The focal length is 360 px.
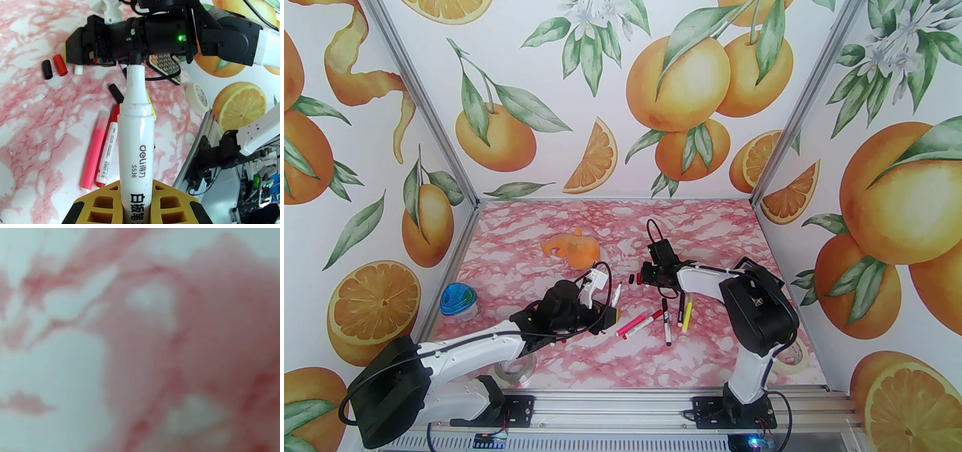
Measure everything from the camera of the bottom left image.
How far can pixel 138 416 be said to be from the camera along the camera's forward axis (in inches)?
4.01

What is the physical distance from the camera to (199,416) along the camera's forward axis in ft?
0.308

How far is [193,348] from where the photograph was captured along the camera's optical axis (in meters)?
0.097

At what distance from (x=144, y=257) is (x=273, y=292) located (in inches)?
1.58

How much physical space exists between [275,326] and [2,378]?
99 millimetres

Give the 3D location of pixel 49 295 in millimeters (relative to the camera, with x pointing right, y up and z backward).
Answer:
(-32, 16, -122)

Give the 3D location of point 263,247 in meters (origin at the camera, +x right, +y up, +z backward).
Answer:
(0.033, 0.026, -0.091)

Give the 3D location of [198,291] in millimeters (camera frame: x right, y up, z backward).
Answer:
(16, 14, -98)

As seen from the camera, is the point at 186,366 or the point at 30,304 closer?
the point at 186,366

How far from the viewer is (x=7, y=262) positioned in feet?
0.443

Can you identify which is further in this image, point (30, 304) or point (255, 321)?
point (30, 304)

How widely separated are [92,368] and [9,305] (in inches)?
1.88

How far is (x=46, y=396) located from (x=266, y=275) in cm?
8.0

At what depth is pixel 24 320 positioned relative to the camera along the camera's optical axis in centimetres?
12.6

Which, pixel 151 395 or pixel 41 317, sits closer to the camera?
pixel 151 395

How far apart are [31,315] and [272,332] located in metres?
0.083

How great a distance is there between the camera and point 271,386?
0.284 ft

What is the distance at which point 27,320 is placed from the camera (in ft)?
0.411

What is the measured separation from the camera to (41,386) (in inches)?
4.69

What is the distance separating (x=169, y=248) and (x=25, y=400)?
0.072 m

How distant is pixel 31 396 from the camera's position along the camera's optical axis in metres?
0.121
